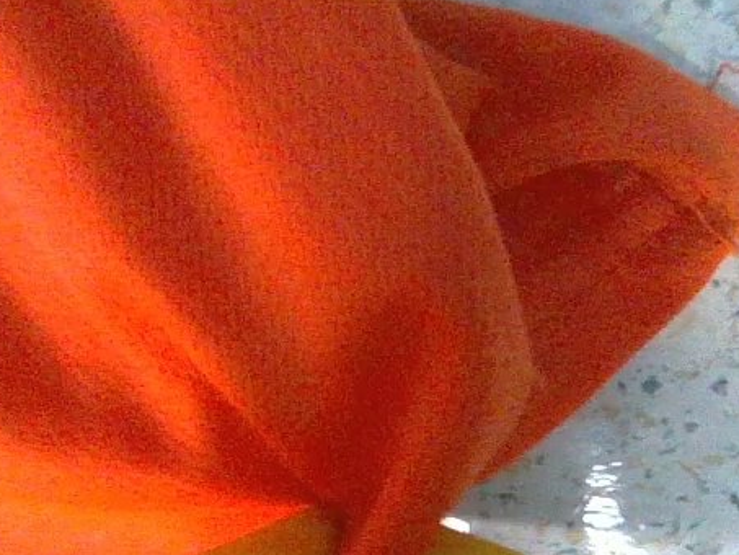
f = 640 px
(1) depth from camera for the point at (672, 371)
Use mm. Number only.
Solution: 87
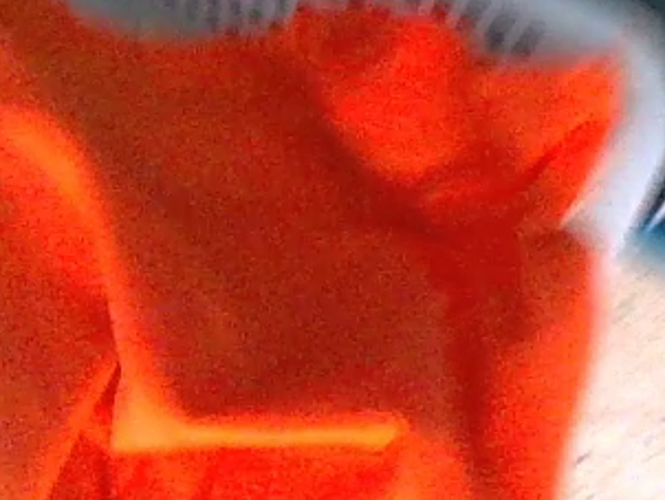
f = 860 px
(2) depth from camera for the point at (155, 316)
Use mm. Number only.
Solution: 199
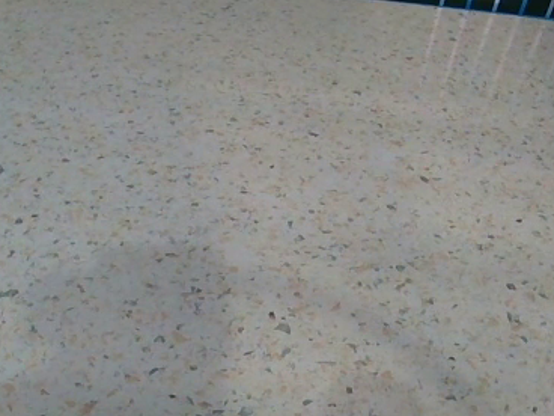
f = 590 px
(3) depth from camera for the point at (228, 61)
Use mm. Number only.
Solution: 340
